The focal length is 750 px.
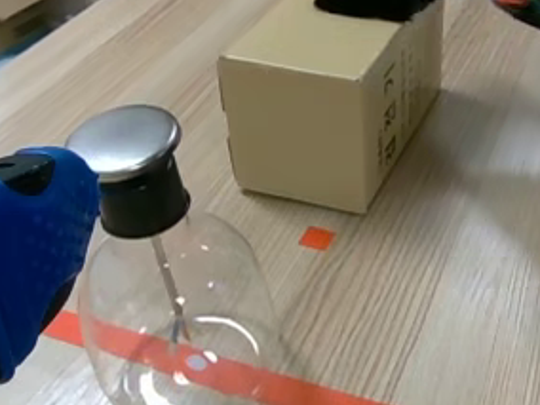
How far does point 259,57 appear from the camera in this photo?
461 mm

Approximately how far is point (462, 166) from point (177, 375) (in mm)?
263

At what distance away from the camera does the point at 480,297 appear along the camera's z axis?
1.396 ft

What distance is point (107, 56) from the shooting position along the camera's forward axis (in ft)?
2.364

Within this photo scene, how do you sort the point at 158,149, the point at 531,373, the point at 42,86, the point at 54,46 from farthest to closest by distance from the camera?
the point at 54,46, the point at 42,86, the point at 531,373, the point at 158,149

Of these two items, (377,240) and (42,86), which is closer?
(377,240)

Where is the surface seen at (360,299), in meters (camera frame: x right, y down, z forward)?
(0.053, 0.056, 0.437)

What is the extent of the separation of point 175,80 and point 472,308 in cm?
35.9

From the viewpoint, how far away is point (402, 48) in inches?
19.13

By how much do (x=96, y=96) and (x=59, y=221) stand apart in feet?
1.890

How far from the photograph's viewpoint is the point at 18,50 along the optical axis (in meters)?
2.307

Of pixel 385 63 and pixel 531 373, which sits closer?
pixel 531 373

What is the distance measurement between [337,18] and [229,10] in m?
0.305

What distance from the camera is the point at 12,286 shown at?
9.8cm

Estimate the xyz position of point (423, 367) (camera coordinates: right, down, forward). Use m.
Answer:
(0.081, 0.087, 0.394)

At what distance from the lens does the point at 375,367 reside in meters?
0.398

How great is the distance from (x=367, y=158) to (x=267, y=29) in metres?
0.110

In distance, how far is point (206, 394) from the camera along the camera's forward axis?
37.2 centimetres

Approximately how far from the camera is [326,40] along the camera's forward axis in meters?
0.469

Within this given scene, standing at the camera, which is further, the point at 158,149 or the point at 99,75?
the point at 99,75

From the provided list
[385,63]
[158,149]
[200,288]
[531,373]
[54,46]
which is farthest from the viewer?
[54,46]

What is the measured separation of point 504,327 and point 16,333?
0.350m

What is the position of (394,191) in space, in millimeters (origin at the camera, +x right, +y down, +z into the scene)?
(86, -8, 510)
